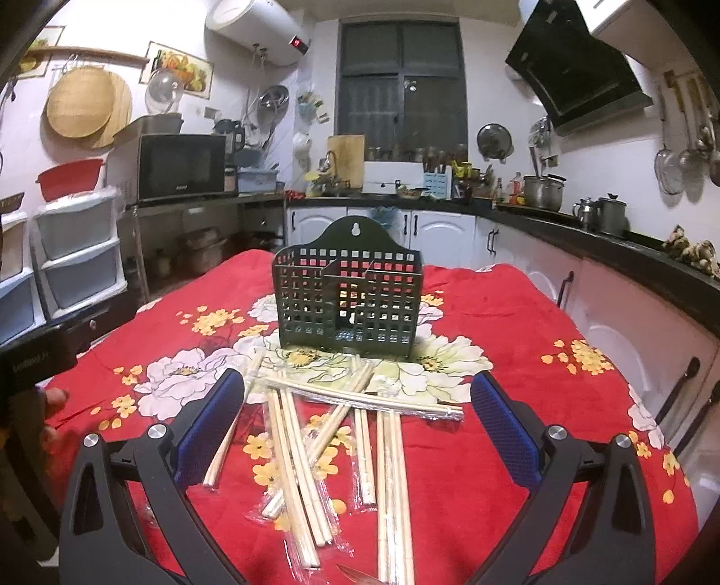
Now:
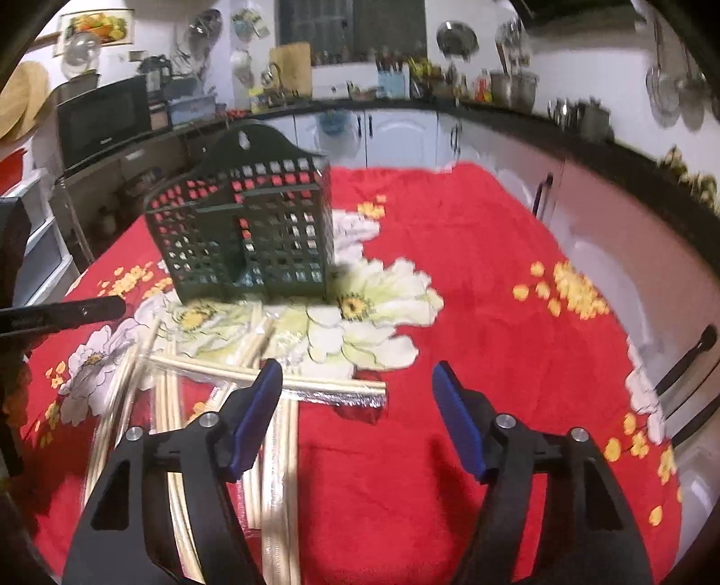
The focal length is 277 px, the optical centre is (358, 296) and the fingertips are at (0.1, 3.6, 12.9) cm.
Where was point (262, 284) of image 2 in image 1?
[361, 341]
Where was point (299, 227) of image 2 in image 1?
[400, 302]
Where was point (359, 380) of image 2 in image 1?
[443, 404]
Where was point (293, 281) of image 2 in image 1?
[386, 341]
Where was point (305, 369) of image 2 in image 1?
[401, 399]
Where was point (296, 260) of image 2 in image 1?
[393, 326]
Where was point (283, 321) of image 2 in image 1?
[379, 369]
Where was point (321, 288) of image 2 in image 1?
[407, 350]
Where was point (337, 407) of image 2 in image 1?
[428, 421]
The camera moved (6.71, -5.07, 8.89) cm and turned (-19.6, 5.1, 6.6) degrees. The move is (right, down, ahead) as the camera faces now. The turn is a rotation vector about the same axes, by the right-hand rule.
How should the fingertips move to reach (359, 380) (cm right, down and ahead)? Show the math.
Same point in image 1: (443, 404)
Lens distortion: too large to triangulate
Depth by eye ≈ 19.7 cm
Right of the camera ≈ 0.1 cm
Down from the camera ≈ 6.2 cm
Offset = (right, down, depth) − fingertips = (0.1, 6.2, 19.7) − (0.1, 3.6, 12.9) = (0.0, 2.6, 6.8) cm
If I closed now, would that point be between the fingertips? no
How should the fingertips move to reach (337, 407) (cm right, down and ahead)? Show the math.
Same point in image 1: (428, 421)
Lens distortion: too large to triangulate
Depth by eye ≈ 18.0 cm
Right of the camera ≈ -1.4 cm
Down from the camera ≈ 7.7 cm
Offset = (right, down, depth) − fingertips = (-1.4, 7.7, 18.0) − (0.1, 3.6, 12.9) = (-1.5, 4.1, 5.1) cm
If I closed now, would that point be between the fingertips? no
